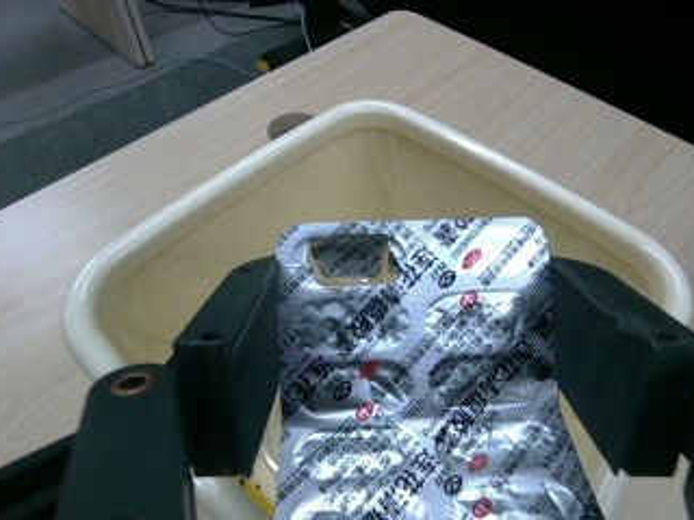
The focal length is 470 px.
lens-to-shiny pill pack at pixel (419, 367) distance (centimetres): 9.3
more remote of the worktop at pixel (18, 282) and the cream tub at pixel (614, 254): worktop
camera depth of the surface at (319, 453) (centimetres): 8.8
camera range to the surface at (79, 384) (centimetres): 28.2
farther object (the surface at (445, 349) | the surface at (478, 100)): surface at (478, 100)
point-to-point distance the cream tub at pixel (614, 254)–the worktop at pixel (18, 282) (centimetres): 35.4
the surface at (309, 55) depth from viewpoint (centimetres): 49.1
